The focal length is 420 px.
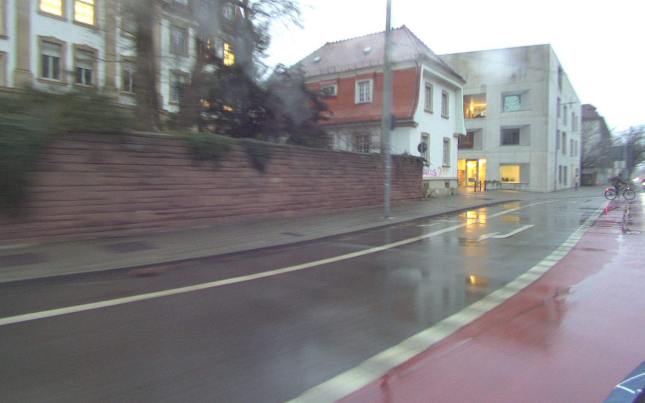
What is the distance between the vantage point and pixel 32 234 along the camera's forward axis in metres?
8.28

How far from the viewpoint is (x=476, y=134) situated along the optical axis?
45.2 m

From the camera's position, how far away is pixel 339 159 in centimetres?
1666

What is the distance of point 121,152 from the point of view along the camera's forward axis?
9.44 metres

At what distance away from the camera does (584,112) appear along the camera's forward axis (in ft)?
209

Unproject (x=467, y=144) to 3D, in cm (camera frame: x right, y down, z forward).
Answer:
(1635, -623, 4890)

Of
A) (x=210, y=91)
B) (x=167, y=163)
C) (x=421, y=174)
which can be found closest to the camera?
(x=167, y=163)

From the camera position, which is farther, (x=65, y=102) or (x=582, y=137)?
(x=582, y=137)

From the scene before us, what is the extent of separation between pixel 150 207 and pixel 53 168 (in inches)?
91.8

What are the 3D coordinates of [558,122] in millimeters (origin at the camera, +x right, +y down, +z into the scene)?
(23813, -7748, 44193)

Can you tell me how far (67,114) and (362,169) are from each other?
12028mm

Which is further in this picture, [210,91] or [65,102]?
[210,91]

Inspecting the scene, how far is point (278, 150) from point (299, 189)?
1689 millimetres

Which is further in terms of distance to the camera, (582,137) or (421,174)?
(582,137)

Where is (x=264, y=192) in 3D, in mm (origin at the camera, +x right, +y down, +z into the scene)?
(-1850, -267, 13235)

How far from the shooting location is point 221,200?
464 inches

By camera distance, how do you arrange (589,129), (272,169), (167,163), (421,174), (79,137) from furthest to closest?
(589,129) → (421,174) → (272,169) → (167,163) → (79,137)

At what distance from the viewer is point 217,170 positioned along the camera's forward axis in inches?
457

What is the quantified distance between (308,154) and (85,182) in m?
7.78

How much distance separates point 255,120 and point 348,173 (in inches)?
173

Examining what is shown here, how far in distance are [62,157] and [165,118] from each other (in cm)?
868

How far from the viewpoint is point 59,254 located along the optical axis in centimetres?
733

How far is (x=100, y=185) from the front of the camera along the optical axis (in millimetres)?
9174
